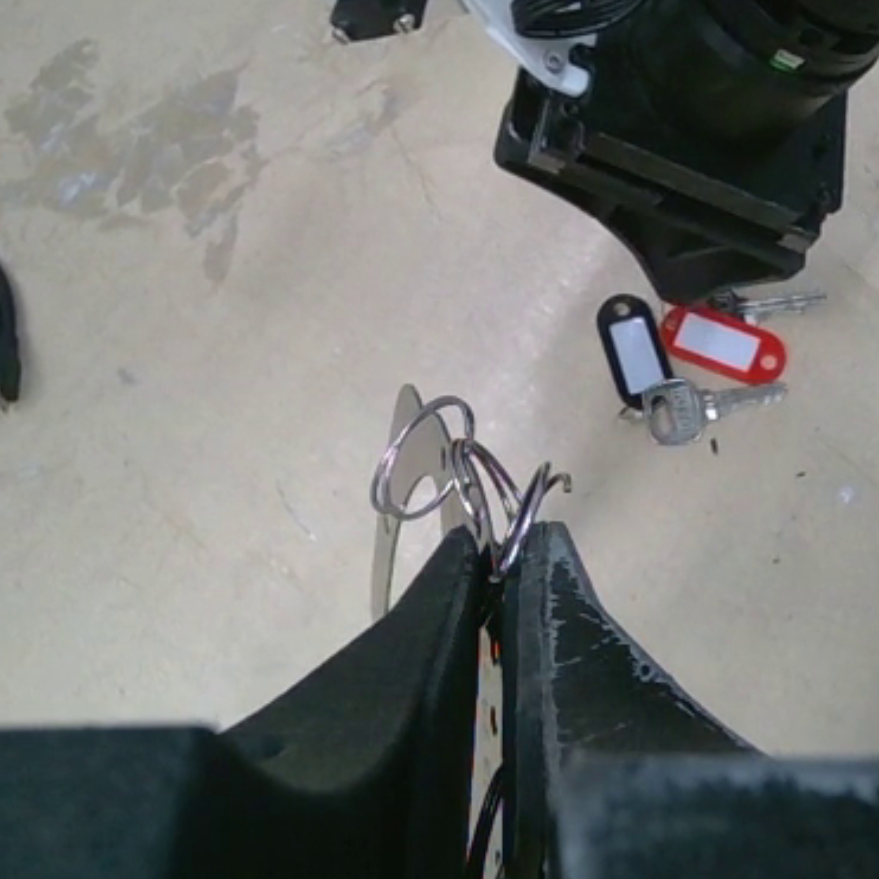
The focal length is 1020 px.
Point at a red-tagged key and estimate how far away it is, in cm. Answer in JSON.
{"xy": [709, 337], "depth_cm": 38.6}
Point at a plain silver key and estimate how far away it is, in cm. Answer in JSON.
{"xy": [681, 406], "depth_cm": 37.9}
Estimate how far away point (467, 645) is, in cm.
10.9
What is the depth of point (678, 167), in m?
0.269
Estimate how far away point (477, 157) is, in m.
0.441
